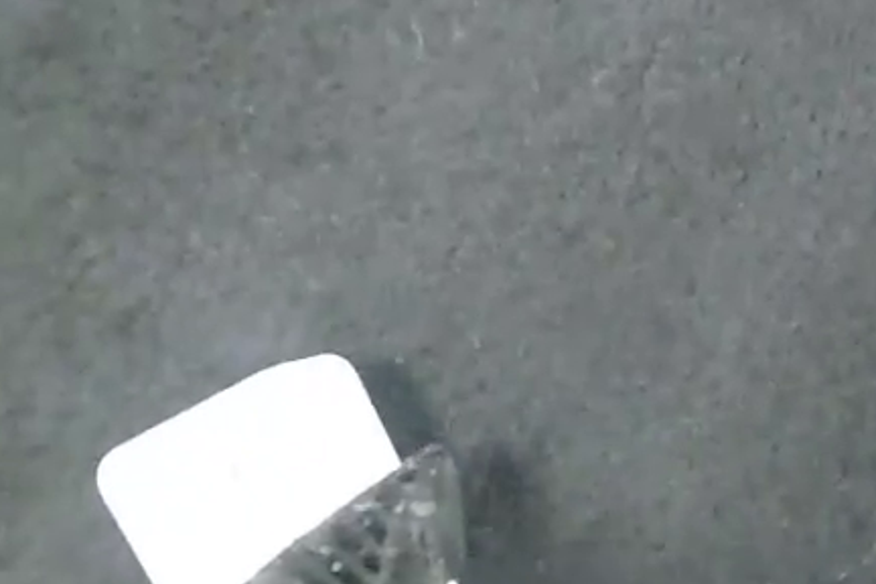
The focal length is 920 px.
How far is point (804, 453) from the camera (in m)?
0.141
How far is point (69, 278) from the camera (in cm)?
12.2
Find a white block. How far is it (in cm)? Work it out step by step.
Pixel: (246, 479)
Endpoints: (133, 550), (376, 411)
Span in the image = sqrt((376 - 133)^2 + (550 - 411)^2) = 280 px
Actual span: about 3.7 cm
Depth = focal length * actual span / span in the image = 920 * 3.7 / 280 = 12.2 cm
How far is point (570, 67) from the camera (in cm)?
13.0
